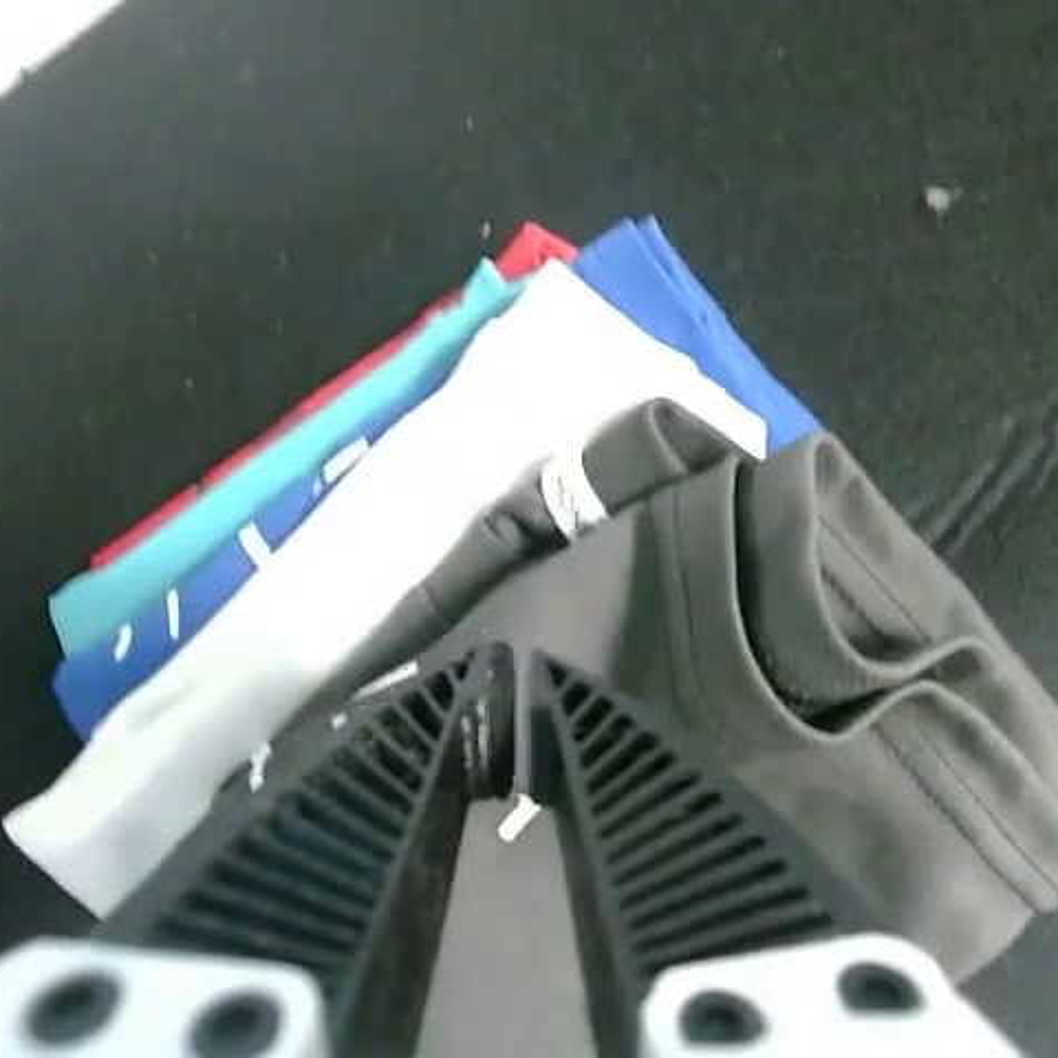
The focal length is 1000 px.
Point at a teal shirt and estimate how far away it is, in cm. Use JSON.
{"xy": [91, 607], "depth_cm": 26.1}
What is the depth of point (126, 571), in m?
0.260
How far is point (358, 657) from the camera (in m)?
0.205
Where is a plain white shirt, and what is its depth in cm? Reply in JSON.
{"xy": [560, 364], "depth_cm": 21.0}
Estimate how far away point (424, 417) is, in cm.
21.6
